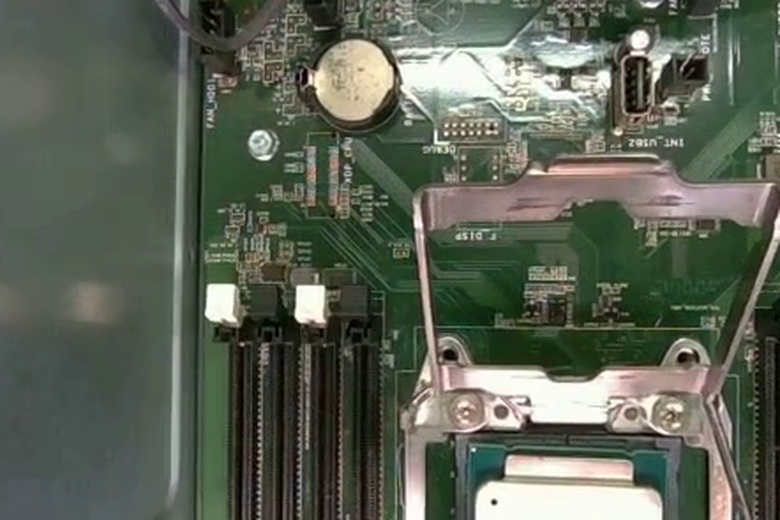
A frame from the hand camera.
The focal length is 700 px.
Prompt: Does dragging the thin metal lever leftward take it away from the middle of the image?
Response: no

Prompt: Suppose a sheet of paper hides the photo's right half. Would most of the thin metal lever be hidden?
Response: yes

